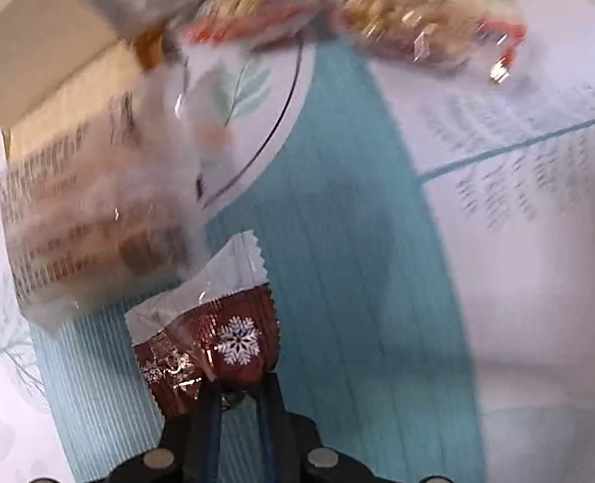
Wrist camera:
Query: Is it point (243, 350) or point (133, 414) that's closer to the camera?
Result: Point (243, 350)
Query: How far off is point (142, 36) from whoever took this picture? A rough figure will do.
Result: 18 cm
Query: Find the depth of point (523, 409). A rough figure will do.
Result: 14 cm
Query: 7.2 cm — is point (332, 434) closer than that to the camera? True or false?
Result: False
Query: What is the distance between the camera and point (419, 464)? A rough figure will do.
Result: 14 cm
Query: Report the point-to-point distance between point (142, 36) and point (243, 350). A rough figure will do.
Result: 18 cm
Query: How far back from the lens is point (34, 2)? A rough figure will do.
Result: 13 cm
